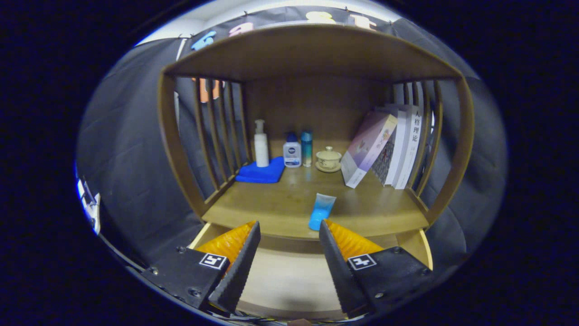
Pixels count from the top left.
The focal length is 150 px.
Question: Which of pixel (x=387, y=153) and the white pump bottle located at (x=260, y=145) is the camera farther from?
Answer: the white pump bottle located at (x=260, y=145)

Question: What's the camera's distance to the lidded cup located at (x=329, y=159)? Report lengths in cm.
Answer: approximately 43.5 cm

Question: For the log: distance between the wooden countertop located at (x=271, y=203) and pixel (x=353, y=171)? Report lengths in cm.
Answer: approximately 23.2 cm

